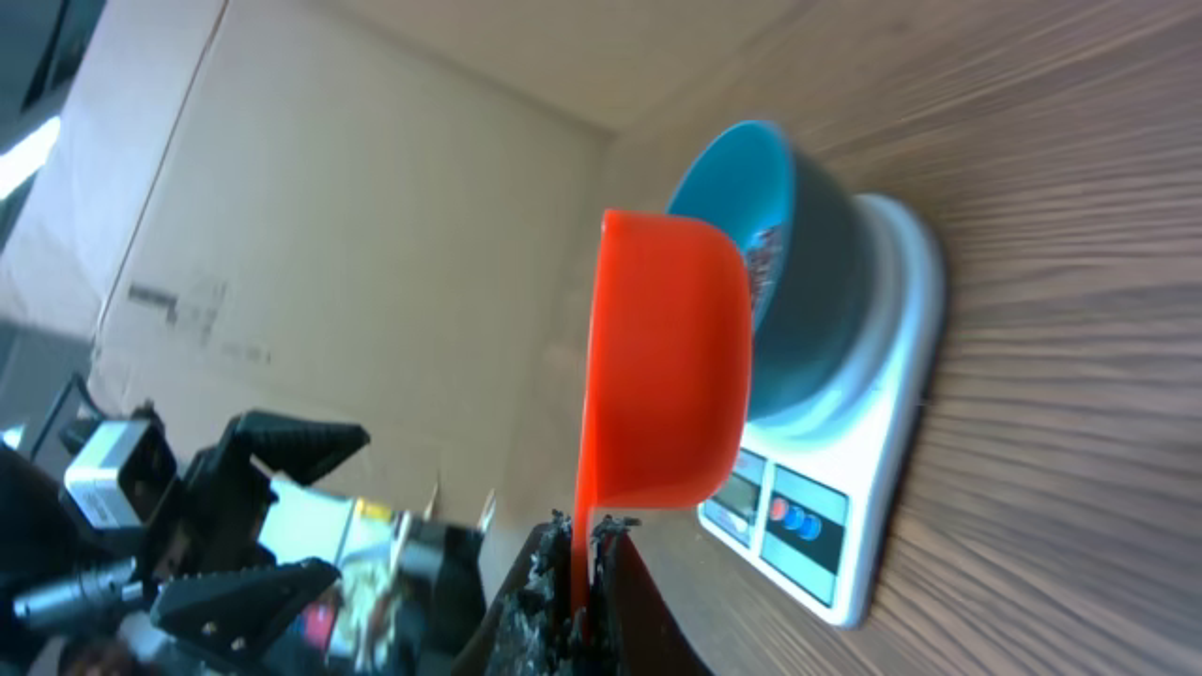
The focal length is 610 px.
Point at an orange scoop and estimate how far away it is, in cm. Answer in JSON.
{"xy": [669, 331], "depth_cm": 10.0}
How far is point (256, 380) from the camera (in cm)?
102.5
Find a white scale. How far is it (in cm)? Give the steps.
Location: (795, 513)
Opposite edges: (772, 579), (938, 251)
Apparent size = sqrt((938 - 772)^2 + (579 - 251)^2) = 368 px
Actual size: about 19.1 cm
Distance = focal length * actual size / apparent size = 610 * 19.1 / 368 = 31.7 cm
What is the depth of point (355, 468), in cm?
108.7
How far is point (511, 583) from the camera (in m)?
0.072
